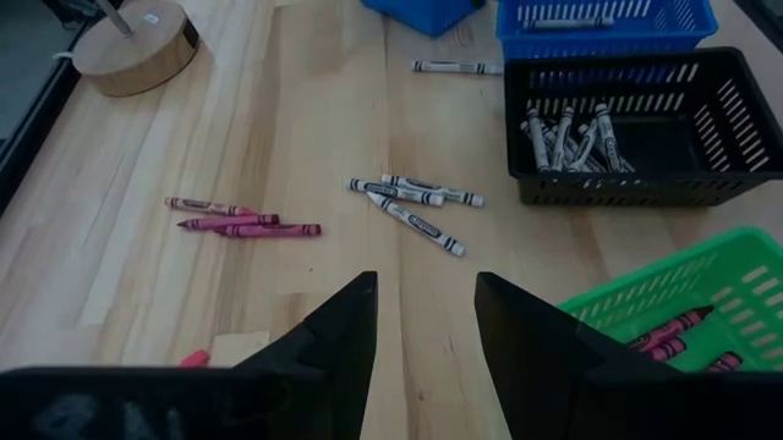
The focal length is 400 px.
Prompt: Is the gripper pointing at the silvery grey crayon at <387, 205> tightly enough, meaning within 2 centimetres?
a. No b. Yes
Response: a

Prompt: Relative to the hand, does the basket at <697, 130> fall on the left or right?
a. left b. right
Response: b

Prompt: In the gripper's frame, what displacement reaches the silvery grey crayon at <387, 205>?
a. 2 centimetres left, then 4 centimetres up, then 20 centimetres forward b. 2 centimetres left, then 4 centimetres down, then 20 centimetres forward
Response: b

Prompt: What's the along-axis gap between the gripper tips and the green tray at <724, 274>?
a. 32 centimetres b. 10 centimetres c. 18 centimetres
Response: b

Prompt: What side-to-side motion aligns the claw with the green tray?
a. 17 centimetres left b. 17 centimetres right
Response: b

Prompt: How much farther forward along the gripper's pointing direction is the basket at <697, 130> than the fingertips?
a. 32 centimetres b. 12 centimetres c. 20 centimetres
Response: c

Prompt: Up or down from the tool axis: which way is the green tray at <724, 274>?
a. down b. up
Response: a

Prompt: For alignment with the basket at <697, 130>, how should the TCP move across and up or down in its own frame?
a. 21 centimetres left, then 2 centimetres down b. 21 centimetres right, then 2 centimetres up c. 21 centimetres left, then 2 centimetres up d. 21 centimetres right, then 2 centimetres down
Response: b

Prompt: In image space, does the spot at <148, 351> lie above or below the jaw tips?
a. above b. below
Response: b

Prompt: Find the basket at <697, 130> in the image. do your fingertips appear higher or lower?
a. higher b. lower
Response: b

